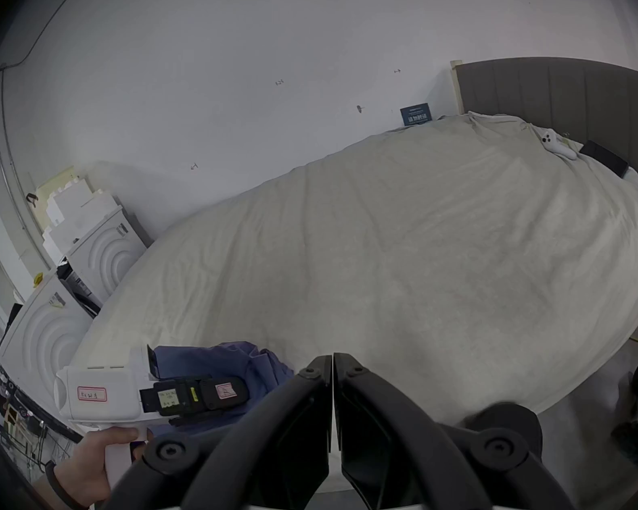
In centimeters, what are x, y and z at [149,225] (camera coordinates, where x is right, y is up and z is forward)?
(-122.6, 21.1, 136.8)

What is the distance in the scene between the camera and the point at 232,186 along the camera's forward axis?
4.147 ft

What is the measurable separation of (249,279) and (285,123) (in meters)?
0.983

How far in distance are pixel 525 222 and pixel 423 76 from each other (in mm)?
1165

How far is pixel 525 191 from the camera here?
1.075ft

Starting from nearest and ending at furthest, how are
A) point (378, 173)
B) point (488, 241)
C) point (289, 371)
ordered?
1. point (289, 371)
2. point (488, 241)
3. point (378, 173)

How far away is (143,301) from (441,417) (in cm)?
81.3

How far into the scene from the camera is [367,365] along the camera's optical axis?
9.32 inches

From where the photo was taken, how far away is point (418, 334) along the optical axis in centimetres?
24.0

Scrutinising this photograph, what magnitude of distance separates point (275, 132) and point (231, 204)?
0.456 metres

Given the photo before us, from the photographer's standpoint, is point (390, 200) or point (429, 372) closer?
point (429, 372)

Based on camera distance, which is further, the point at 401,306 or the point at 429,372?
the point at 401,306

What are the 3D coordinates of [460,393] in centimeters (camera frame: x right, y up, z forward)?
(13.6, -13.6, 16.8)

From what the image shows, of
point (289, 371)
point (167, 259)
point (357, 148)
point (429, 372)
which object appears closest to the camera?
point (429, 372)

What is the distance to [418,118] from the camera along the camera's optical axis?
42.21 inches

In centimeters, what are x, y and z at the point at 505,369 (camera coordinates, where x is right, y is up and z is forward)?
(18.6, -11.7, 16.0)

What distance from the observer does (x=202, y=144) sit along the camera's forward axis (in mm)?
1110

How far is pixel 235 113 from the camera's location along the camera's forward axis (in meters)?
1.036

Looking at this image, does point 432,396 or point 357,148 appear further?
point 357,148

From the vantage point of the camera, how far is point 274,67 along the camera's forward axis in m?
0.914

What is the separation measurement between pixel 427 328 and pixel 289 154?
1.177 meters

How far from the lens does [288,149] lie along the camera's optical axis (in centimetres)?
116.9

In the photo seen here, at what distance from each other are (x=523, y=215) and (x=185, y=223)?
1445mm
